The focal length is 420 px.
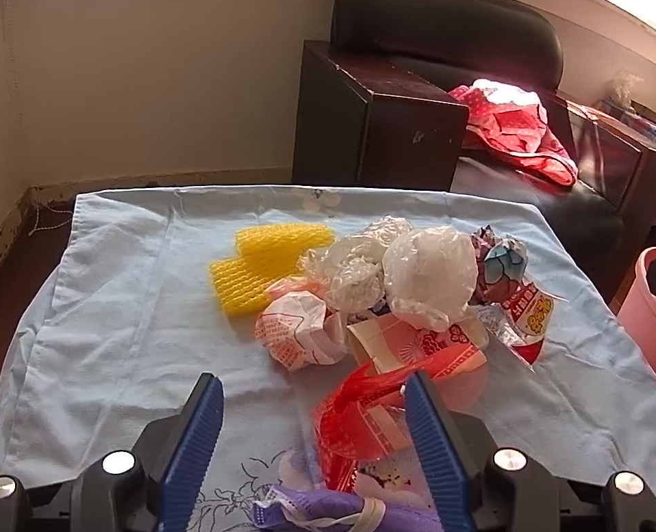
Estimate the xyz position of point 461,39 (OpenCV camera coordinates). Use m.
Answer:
(0.398, -0.672, 1.077)

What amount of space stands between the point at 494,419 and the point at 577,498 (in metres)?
0.200

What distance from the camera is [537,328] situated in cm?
28.3

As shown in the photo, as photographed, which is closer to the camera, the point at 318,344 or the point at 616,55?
the point at 318,344

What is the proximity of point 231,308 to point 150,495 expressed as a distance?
0.746 feet

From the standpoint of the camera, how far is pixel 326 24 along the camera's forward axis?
114.9 cm

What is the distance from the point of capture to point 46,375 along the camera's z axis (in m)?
0.221

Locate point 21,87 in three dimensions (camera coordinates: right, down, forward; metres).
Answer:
(-0.953, -0.570, 0.978)

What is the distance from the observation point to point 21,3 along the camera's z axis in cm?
81.8

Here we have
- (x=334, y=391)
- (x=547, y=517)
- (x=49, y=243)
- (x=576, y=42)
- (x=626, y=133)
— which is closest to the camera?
(x=547, y=517)

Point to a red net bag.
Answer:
[361,416]

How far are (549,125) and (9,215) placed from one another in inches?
67.32

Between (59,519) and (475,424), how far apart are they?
9.3cm

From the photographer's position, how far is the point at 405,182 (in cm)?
72.0

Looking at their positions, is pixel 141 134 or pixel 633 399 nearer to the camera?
pixel 633 399

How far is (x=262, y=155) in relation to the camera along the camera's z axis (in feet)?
4.578

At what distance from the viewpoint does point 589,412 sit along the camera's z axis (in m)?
0.254

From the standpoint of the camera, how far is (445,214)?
0.455 meters

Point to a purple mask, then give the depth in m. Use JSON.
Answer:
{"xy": [355, 518], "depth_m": 0.160}
